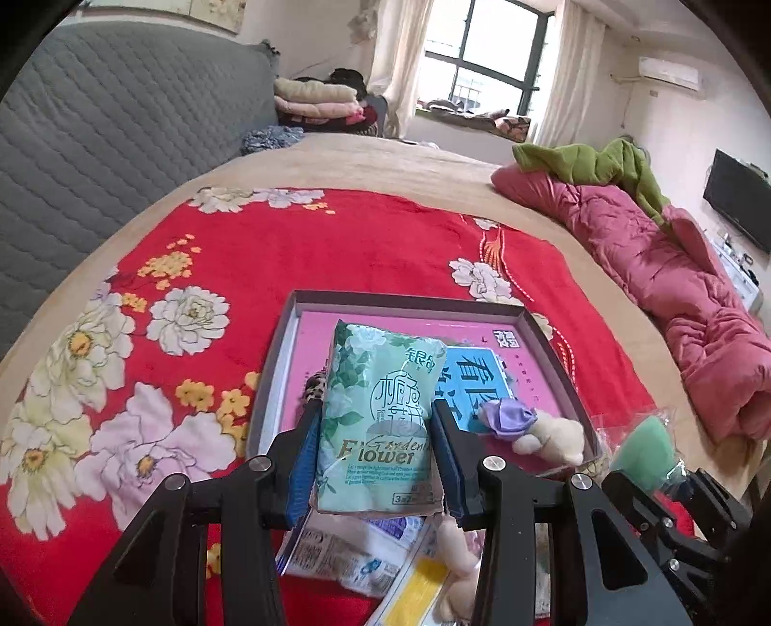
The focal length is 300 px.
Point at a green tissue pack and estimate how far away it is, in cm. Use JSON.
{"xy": [376, 466], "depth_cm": 9.6}
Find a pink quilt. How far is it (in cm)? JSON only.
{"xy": [617, 238], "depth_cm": 63.3}
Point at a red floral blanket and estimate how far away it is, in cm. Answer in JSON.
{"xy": [143, 392], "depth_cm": 21.2}
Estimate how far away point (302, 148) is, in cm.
102.3
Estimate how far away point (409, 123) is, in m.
2.012
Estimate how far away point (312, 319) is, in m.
0.333
